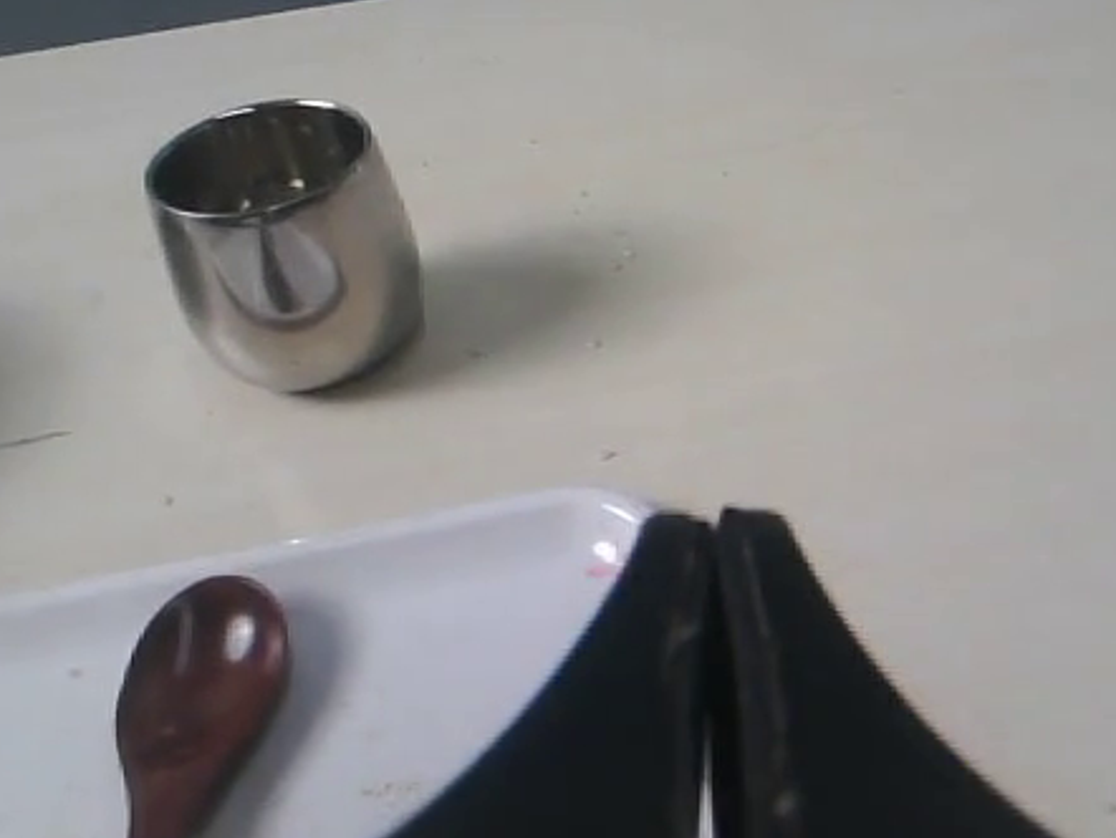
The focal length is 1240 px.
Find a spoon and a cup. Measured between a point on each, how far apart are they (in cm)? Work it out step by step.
Spoon: at (190, 702), depth ≈ 29.4 cm
Cup: at (289, 241), depth ≈ 35.9 cm
Difference across the image ≈ 11.0 cm
Depth difference = 35.9 − 29.4 = 6.5 cm
Distance = √(difference across the image² + depth difference²) = √(11.0² + 6.5²) = 12.8 cm
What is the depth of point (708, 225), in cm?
44.5
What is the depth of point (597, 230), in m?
0.45
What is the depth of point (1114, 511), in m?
0.33
